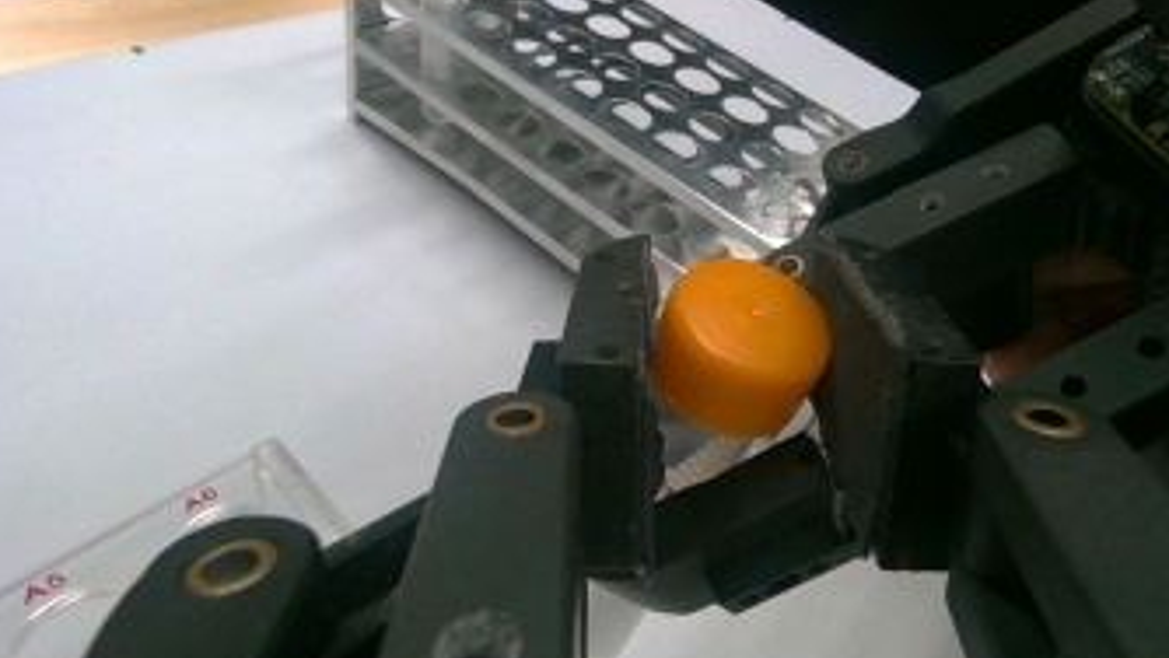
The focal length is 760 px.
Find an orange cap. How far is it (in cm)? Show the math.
Position in the image: (743, 344)
Edge pixels: (714, 435), (769, 269)
Size in pixels = sqrt((769 - 714)^2 + (435 - 269)^2) = 175 px
True size ≈ 2.3 cm
Depth = focal length * true size / size in pixels = 760 * 2.3 / 175 = 10.0 cm
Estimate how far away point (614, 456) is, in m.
0.076
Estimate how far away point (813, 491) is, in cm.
9.9
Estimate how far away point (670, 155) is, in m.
0.255
